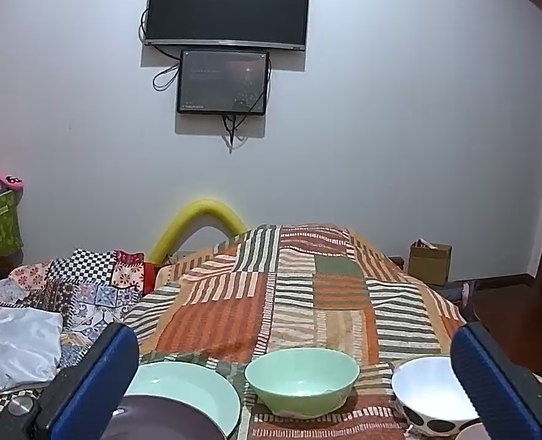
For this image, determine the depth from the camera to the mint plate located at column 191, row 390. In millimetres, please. 469 mm.
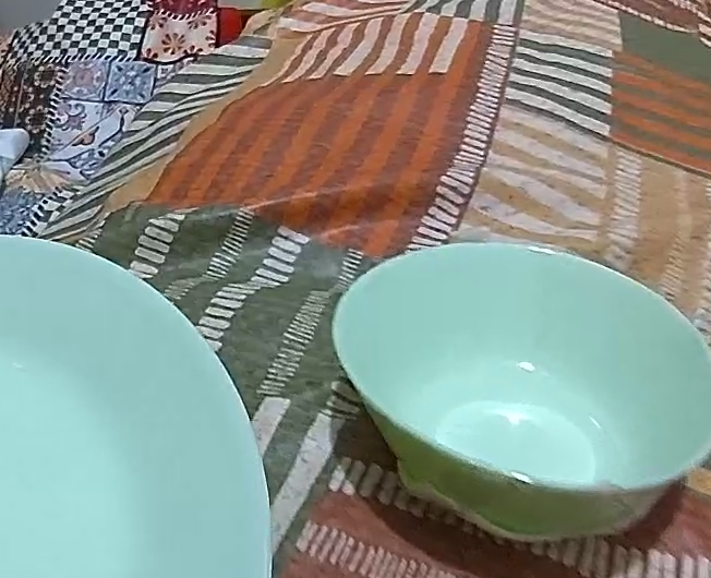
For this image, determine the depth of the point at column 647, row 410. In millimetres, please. 240 mm.
